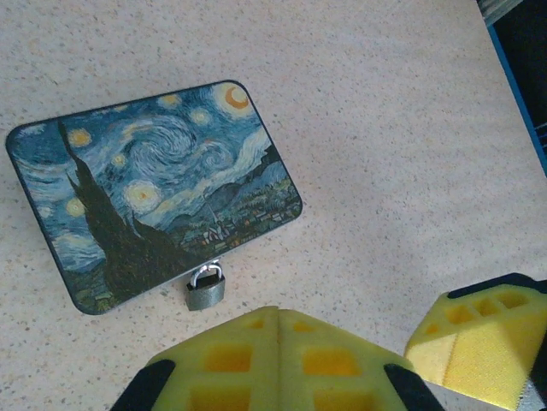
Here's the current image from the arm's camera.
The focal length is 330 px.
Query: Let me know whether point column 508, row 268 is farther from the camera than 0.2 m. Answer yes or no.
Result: yes
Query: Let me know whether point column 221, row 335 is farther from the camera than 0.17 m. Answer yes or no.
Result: no
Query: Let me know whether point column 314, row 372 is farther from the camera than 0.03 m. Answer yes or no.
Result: yes
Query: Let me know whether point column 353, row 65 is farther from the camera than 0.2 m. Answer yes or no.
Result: yes
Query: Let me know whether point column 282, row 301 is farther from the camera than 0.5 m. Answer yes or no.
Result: no
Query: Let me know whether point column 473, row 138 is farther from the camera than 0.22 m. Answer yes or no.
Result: yes
